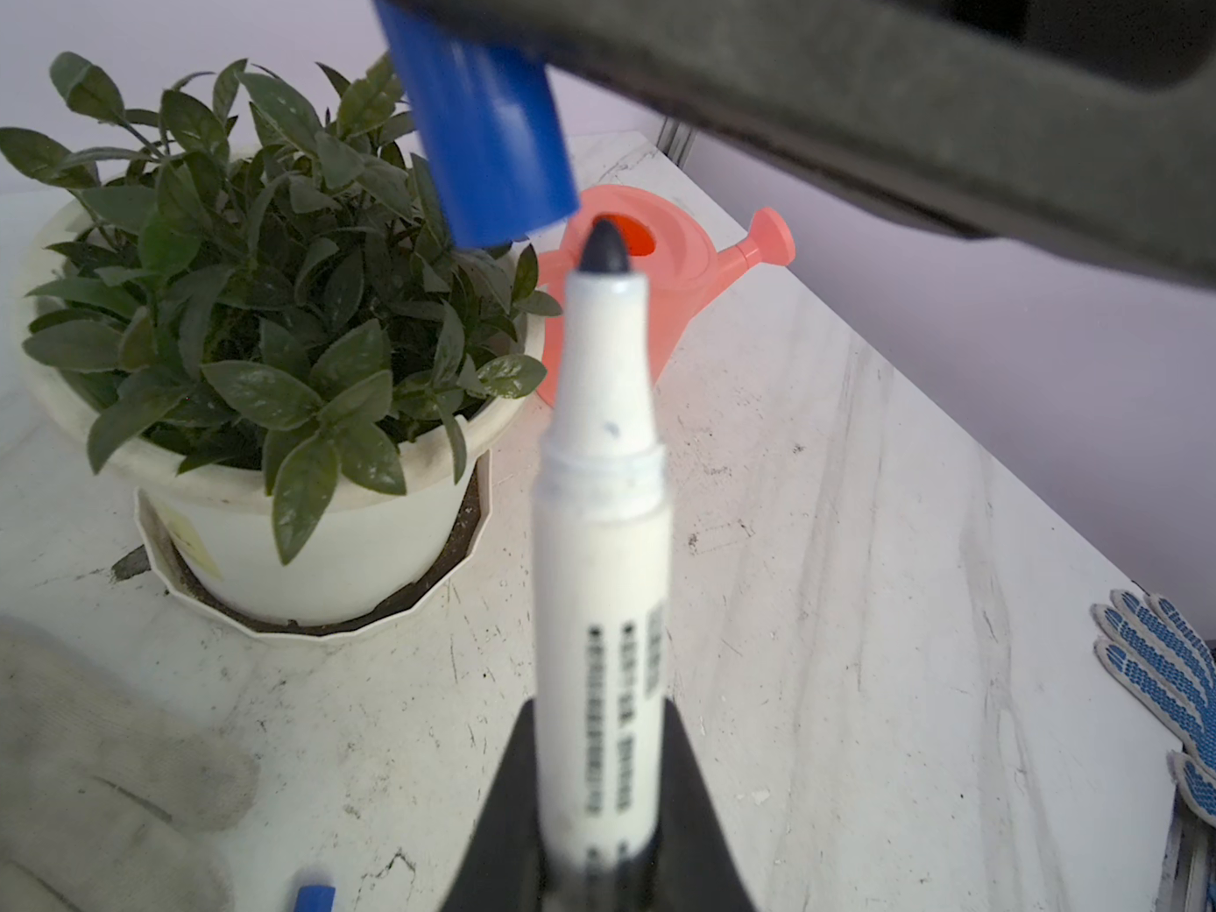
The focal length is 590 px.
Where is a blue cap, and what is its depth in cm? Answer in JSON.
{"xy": [483, 128], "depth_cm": 5.4}
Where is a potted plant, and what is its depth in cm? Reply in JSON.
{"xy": [286, 318], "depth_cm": 17.5}
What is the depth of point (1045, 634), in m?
0.422
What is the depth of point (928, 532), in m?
0.449
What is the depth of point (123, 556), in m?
0.270
